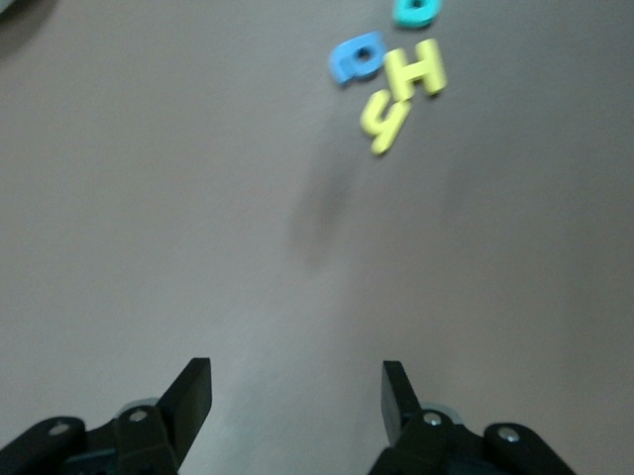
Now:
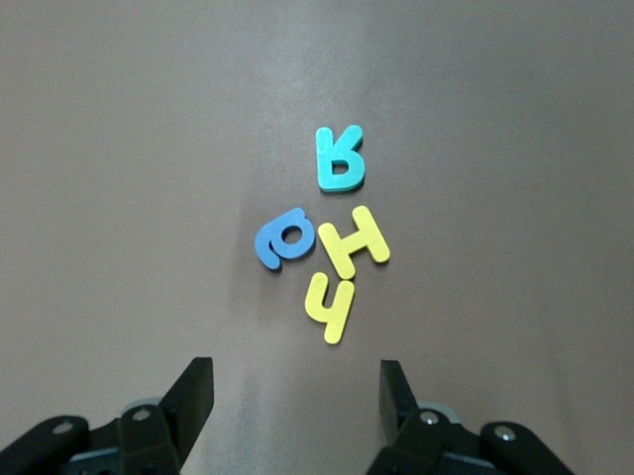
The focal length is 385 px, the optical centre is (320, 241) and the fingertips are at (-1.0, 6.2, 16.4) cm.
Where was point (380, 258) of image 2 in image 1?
[434, 88]
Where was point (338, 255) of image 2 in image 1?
[396, 81]
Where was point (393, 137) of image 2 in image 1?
out of view
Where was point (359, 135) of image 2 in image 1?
out of view
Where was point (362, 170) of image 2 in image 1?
[434, 8]
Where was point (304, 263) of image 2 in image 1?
[366, 85]
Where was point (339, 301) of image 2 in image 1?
[391, 119]
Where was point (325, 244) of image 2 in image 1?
[388, 69]
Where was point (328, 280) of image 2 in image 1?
[384, 102]
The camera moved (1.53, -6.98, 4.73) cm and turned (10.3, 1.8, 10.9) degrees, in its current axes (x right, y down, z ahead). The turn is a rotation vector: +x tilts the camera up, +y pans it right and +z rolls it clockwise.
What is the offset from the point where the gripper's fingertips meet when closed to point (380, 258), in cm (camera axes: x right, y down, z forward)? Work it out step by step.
Same point in image 1: (434, 88)
Lens distortion: small
Corrected for the turn = (434, 88) rotated by (-10.3, -1.8, -10.9) degrees = (392, 148)
Shift in y = 148 - 258 = -110 px
Pixels from centre = 148 - 241 = -93 px
Depth = (focal length · move down - pixels from centre · move ahead) / shift = (385 · (-6.98) - (-93) · 4.73) / (-110) = (-2687.3 - (-439.89)) / (-110) = -2247.41 / (-110) = 20.4 cm
Right of the camera = (x - centre x) · depth / focal length = (380 - 320) · 20.4 / 385 = 3.2 cm
Down from the camera = (y - centre y) · depth / focal length = (258 - 241) · 20.4 / 385 = 0.9 cm
Offset = (right, down, depth) - fingertips = (3.2, 0.9, 20.4) - (-1.0, 6.2, 16.4) = (4.2, -5.3, 4.0) cm
Is that point where the fingertips would close? no
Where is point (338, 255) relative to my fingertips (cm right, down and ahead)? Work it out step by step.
Same point in image 1: (396, 81)
Lens distortion: small
Corrected for the turn = (396, 81) rotated by (-10.3, -1.8, -10.9) degrees = (356, 148)
Shift in y = 148 - 255 = -107 px
Pixels from centre = 148 - 241 = -93 px
Depth = (focal length · move down - pixels from centre · move ahead) / shift = (385 · (-6.98) - (-93) · 4.73) / (-107) = (-2687.3 - (-439.89)) / (-107) = -2247.41 / (-107) = 21.0 cm
Right of the camera = (x - centre x) · depth / focal length = (338 - 320) · 21.0 / 385 = 1.0 cm
Down from the camera = (y - centre y) · depth / focal length = (255 - 241) · 21.0 / 385 = 0.8 cm
Offset = (right, down, depth) - fingertips = (1.0, 0.8, 21.0) - (-1.0, 6.2, 16.4) = (2.0, -5.4, 4.6) cm
Is that point where the fingertips would close? no
